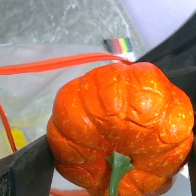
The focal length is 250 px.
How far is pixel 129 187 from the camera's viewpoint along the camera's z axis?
122mm

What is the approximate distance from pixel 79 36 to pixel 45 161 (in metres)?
0.470

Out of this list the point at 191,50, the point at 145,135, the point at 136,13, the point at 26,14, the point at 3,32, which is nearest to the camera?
the point at 145,135

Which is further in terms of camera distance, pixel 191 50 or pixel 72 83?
pixel 191 50

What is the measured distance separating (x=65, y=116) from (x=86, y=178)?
0.033 m

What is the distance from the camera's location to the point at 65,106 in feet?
0.385

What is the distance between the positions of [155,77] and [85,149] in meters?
0.046

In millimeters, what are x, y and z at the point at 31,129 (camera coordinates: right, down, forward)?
(-104, 52, 425)

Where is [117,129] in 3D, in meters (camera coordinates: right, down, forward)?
(0.009, 0.014, 0.110)

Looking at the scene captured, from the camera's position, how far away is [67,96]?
0.119 metres

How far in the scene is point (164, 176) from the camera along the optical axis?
120mm

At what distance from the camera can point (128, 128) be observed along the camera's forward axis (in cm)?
10.9

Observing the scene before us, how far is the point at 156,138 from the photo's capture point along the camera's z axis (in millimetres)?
109

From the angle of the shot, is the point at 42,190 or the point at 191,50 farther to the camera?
the point at 191,50

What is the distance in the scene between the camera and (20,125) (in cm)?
41.4

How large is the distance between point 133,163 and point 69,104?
0.134ft

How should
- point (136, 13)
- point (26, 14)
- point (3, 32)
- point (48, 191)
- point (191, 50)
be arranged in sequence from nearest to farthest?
point (48, 191) < point (191, 50) < point (3, 32) < point (26, 14) < point (136, 13)

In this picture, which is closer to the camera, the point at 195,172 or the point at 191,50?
the point at 195,172

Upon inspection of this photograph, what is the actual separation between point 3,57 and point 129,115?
36.3 cm

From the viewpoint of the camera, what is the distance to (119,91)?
11.2 cm

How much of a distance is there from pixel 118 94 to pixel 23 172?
0.162 feet

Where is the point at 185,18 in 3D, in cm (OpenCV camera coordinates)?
(25.3, -22.9, 71.4)

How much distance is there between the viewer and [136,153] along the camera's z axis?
4.51 inches
